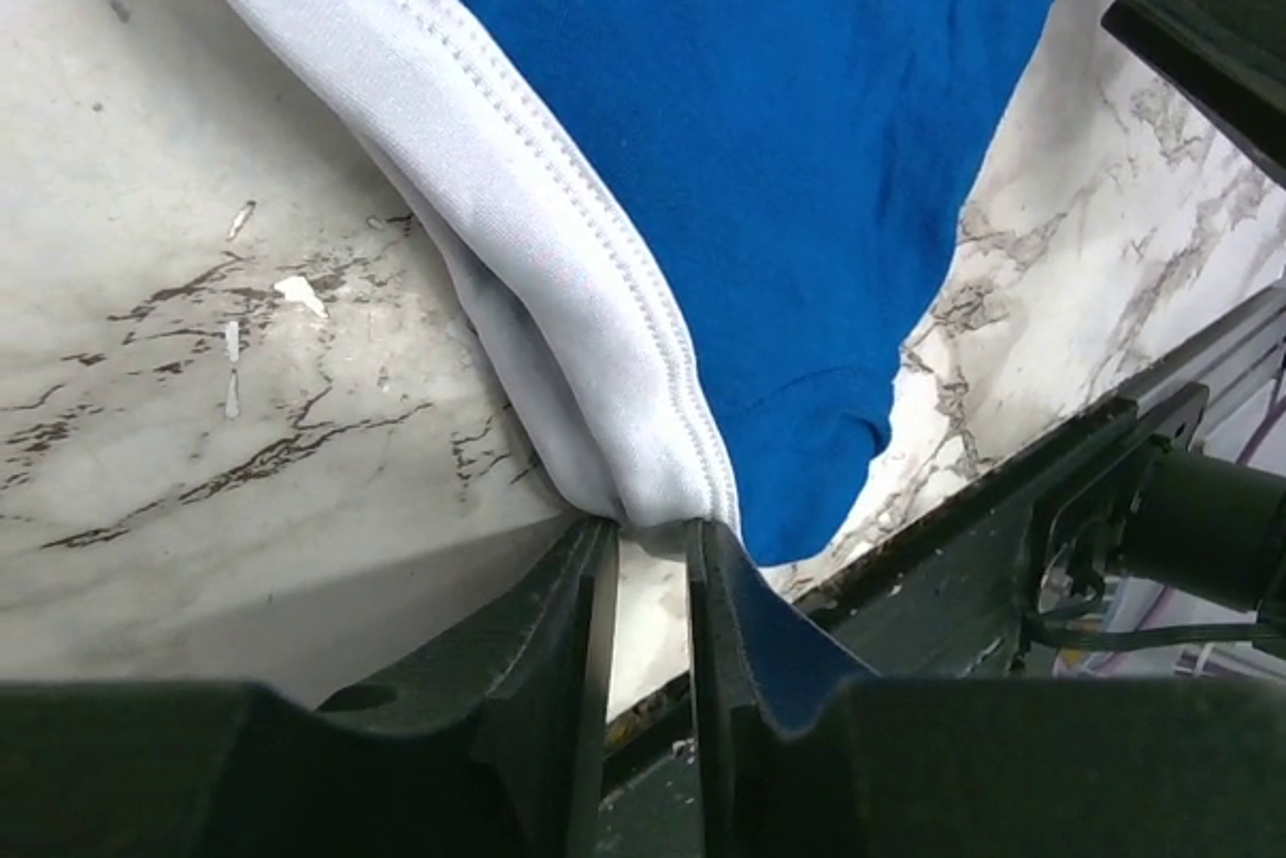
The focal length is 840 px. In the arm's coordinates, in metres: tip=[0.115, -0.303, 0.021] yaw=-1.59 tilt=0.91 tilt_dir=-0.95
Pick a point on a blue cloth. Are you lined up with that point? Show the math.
Blue cloth: pixel (782, 84)
Spot straight below the gripper: (650, 539)
Error right in the picture ≈ 0.029 m
Error up in the picture ≈ 0.076 m
Picture right, in the arm's axes = (cos(yaw), sin(yaw)) = (cos(-1.59), sin(-1.59)) = (-0.019, -1.000)
Picture up, in the arm's axes = (-sin(yaw), cos(yaw)) = (1.000, -0.019)
Move = error right × picture right + error up × picture up = 0.029 × (-0.019, -1.000) + 0.076 × (1.000, -0.019) = (0.075, -0.030) m
Goal = tip + move = (0.115, -0.303) + (0.075, -0.030) = (0.190, -0.333) m
Distance to move = √(0.075² + (-0.030)²) = 0.081 m
Lined up (within 0.02 m)? 0.081 ≥ 0.02, so no
